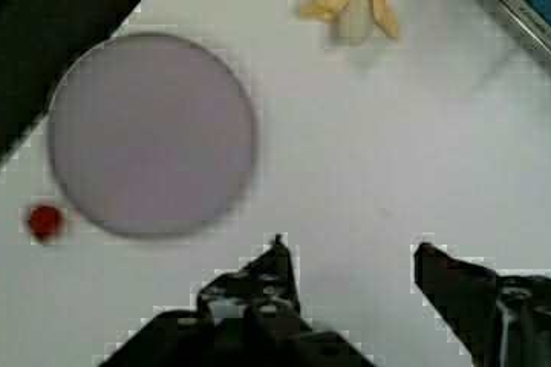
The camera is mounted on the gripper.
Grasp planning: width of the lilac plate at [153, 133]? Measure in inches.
8.2

